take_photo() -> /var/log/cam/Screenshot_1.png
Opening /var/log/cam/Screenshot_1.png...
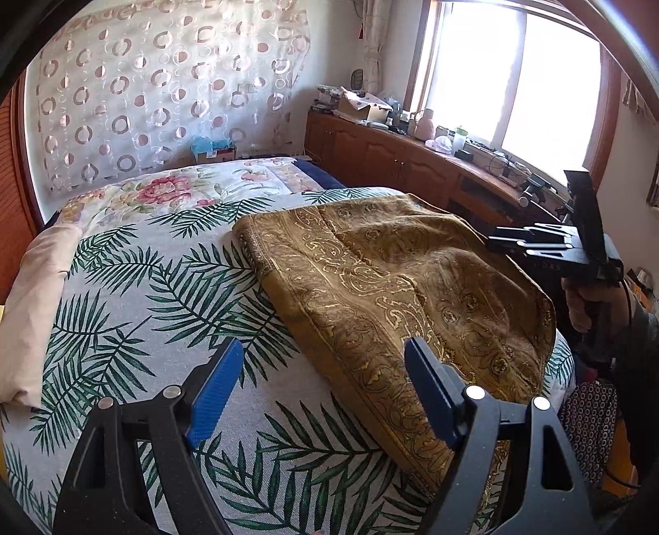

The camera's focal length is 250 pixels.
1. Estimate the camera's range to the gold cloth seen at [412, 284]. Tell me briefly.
0.24 m or so.
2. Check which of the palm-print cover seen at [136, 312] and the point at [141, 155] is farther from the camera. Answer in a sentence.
It's the point at [141, 155].
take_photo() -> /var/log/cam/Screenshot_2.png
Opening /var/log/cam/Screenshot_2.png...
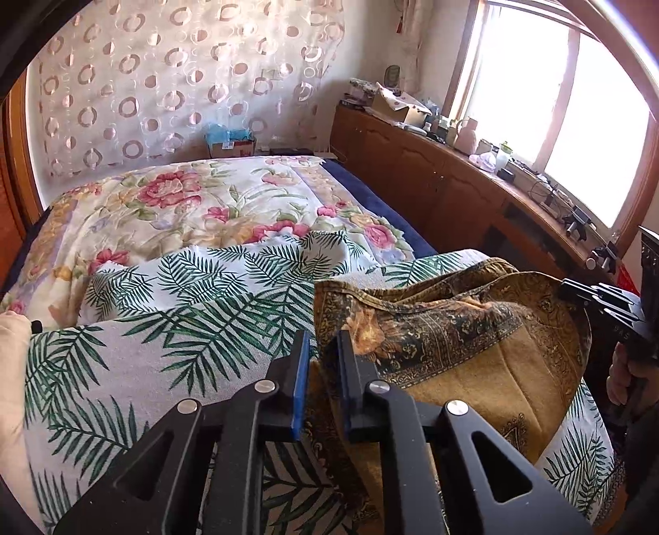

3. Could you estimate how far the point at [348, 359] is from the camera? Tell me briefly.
Somewhere near 0.09 m.
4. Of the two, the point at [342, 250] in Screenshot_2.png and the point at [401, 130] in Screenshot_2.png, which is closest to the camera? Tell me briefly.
The point at [342, 250] in Screenshot_2.png, it seems.
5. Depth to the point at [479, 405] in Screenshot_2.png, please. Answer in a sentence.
It's roughly 0.11 m from the lens.
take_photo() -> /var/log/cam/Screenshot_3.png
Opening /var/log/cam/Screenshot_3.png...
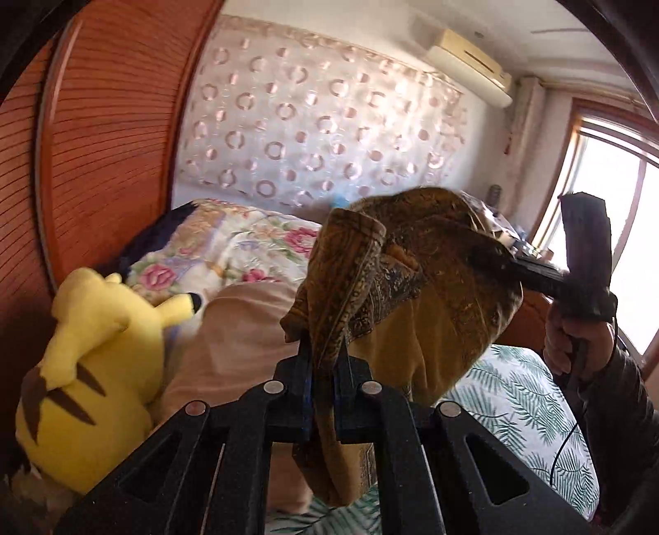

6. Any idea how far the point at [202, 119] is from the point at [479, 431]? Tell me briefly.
~2.08 m
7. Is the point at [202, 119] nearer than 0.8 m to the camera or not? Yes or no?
no
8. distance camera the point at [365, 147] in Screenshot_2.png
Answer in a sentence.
It's roughly 1.59 m from the lens.
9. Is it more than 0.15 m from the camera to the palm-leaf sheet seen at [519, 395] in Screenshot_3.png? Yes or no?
yes
